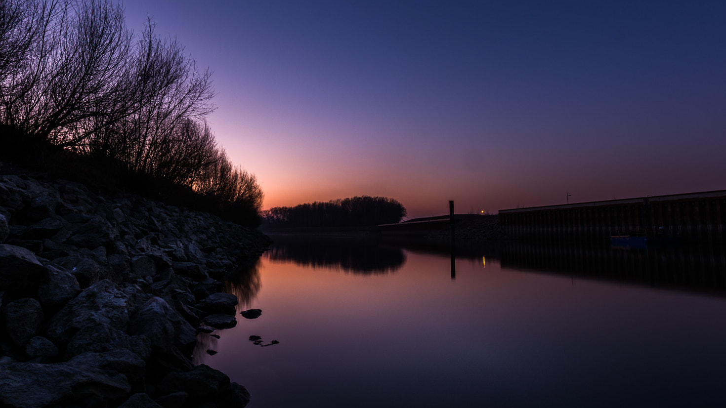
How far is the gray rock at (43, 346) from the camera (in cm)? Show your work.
Opposite edges: (25, 349), (58, 349)
True size ≈ 33.5 cm
Size in the image = 58 - 25 = 33 px
Focal length ≈ 420 px
Distance from the camera = focal length * true size / size in the image = 420 * 33.5 / 33 = 426.4 cm
